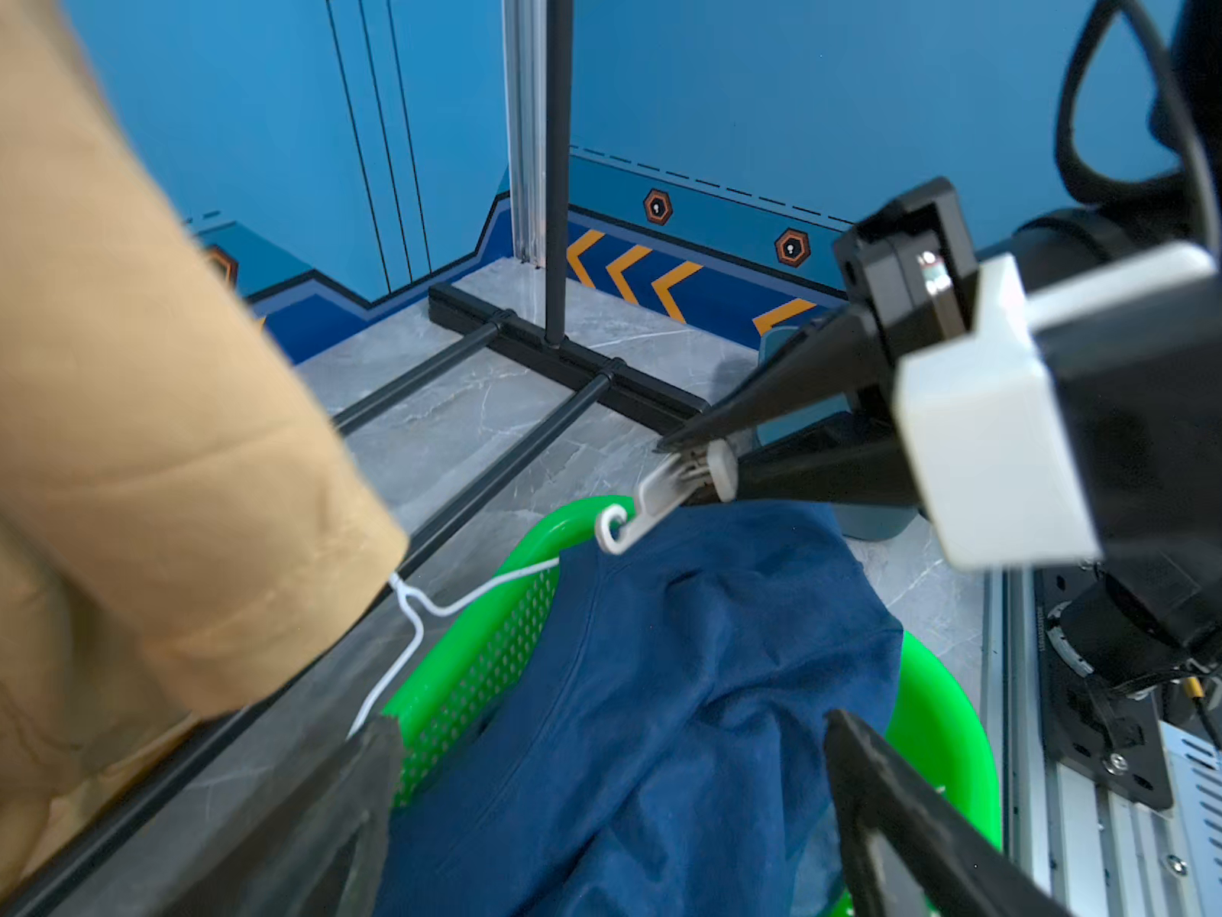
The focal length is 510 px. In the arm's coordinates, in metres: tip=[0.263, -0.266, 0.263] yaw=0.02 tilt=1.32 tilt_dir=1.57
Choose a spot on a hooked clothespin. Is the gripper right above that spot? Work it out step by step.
Hooked clothespin: at (667, 493)
Where the gripper would land: (586, 906)
Gap right in the picture ≈ 0.019 m
Gap up in the picture ≈ 0.084 m
Picture right, in the arm's axes = (cos(yaw), sin(yaw)) = (cos(0.02), sin(0.02)) = (1.000, 0.020)
Picture up, in the arm's axes = (-sin(yaw), cos(yaw)) = (-0.020, 1.000)
Move = gap right × picture right + gap up × picture up = 0.019 × (1.000, 0.020) + 0.084 × (-0.020, 1.000) = (0.017, 0.084) m
Target = tip + move = (0.263, -0.266) + (0.017, 0.084) = (0.280, -0.182) m
Length of the move = √(0.017² + 0.084²) = 0.086 m
Lined up (within 0.02 m)? 0.086 ≥ 0.02, so no
